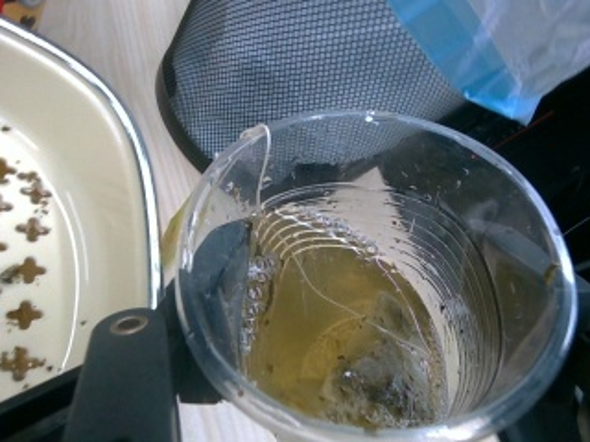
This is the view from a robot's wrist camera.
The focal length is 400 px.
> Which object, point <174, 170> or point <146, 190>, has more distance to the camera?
Point <174, 170>
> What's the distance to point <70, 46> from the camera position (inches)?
11.6 inches
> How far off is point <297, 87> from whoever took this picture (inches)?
10.0 inches
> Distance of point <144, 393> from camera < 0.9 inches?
No
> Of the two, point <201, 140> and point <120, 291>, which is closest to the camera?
Point <120, 291>
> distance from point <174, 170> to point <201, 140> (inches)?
1.2 inches
